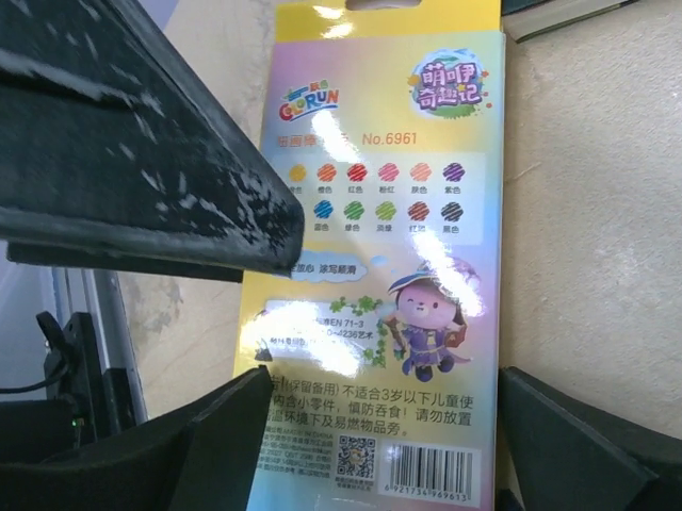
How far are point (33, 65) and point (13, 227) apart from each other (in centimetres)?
2.3

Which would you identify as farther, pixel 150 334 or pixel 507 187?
pixel 150 334

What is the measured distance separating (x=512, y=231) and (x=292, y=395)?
94 mm

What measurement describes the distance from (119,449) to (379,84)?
14.0 centimetres

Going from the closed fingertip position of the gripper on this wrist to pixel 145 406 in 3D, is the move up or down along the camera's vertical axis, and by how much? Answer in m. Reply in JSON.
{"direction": "down", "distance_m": 0.063}

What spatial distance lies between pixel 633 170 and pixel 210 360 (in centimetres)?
23.4

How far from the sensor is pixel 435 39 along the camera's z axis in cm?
16.6

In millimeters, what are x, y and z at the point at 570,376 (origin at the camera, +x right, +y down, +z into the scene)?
(72, 38, 137)

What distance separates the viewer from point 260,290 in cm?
16.7

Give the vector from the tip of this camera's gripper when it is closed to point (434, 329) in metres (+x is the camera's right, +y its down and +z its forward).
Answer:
(0.016, -0.015, -0.003)

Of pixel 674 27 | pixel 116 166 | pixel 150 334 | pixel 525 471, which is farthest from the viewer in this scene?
pixel 150 334

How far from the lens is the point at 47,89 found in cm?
7.0

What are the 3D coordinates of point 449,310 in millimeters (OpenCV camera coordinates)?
(34, 17, 142)

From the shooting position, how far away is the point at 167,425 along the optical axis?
3.70 inches

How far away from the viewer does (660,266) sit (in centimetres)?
12.5

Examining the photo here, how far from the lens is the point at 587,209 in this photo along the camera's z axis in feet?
0.468

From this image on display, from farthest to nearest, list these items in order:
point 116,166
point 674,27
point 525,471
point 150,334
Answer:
point 150,334 > point 674,27 > point 525,471 > point 116,166

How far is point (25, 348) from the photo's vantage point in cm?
49.0

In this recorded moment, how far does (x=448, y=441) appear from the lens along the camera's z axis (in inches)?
5.27

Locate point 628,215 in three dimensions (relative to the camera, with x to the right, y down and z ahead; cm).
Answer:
(8.9, -1.2, 13.4)

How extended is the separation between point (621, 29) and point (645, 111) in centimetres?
3.2

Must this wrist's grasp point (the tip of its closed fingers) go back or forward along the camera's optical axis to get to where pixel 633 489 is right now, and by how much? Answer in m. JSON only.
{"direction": "back", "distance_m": 0.083}

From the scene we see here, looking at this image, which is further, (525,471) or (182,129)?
(525,471)

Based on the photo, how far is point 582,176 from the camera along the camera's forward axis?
0.479ft

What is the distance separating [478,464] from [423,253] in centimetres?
6.6

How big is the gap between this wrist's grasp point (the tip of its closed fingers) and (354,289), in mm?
30

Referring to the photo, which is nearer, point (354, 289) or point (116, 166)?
point (116, 166)
